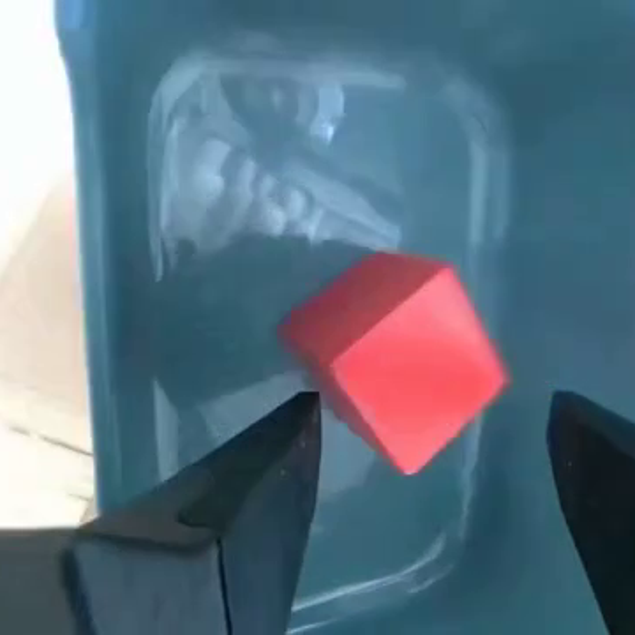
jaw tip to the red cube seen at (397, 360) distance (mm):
14
